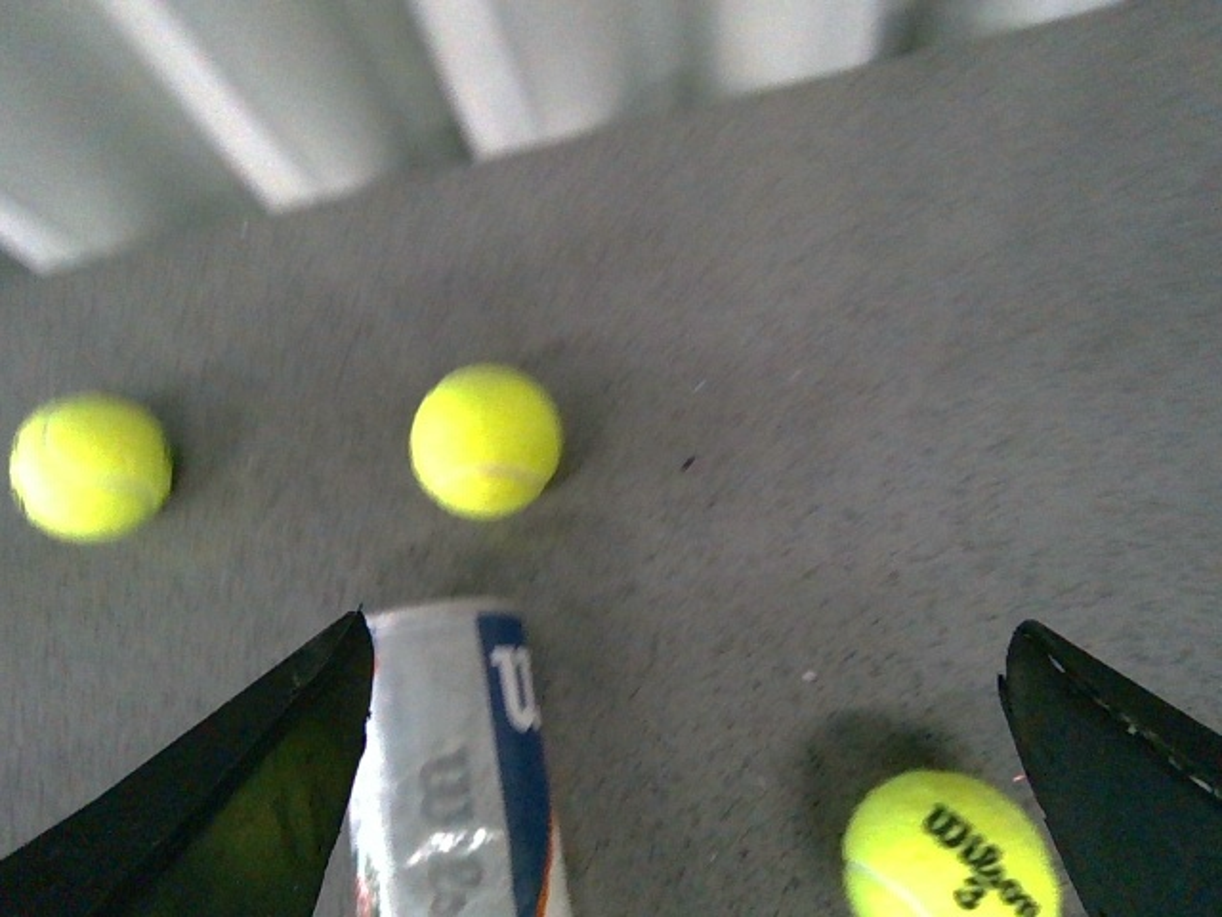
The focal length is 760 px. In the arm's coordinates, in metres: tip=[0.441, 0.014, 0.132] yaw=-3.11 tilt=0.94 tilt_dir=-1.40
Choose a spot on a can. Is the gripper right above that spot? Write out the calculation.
Can: pixel (455, 835)
Where the gripper would land: (728, 745)
Error right in the picture ~ -0.092 m
Error up in the picture ~ -0.034 m
Picture right, in the arm's axes = (cos(yaw), sin(yaw)) = (cos(-3.11), sin(-3.11)) = (-1.000, -0.032)
Picture up, in the arm's axes = (-sin(yaw), cos(yaw)) = (0.032, -1.000)
Move = error right * picture right + error up * picture up = -0.092 * (-1.000, -0.032) + (-0.034) * (0.032, -1.000) = (0.091, 0.037) m
Goal = tip + move = (0.441, 0.014) + (0.091, 0.037) = (0.532, 0.051) m
Length of the move = sqrt(0.091**2 + 0.037**2) = 0.098 m
Lined up (within 0.02 m)? 0.098 >= 0.02, so no
